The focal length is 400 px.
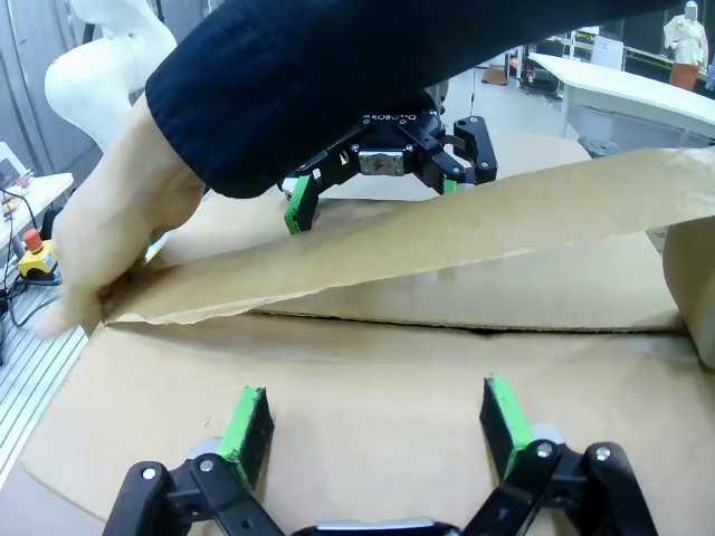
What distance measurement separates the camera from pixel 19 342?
506 millimetres

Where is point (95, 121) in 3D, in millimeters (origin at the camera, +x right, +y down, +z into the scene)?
(-377, -225, 463)

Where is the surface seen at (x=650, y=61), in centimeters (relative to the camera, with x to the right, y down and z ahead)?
(450.5, -332.3, 438.8)

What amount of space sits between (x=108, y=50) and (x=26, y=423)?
528 mm

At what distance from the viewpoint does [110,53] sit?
1.379ft

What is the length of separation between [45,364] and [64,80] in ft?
1.347

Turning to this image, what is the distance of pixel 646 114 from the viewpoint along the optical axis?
3.550 feet

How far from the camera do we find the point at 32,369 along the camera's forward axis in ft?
1.530

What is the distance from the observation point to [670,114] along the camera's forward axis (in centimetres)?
103.9

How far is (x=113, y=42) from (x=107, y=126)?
0.127 meters

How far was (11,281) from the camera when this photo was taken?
619 mm

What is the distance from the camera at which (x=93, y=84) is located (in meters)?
0.416

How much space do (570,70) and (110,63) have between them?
1541 millimetres

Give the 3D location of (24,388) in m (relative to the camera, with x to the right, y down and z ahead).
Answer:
(-0.498, 0.165, 0.438)

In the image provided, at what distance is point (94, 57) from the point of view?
40.0cm

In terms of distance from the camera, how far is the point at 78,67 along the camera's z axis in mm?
386

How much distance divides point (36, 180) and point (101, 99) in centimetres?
58.3
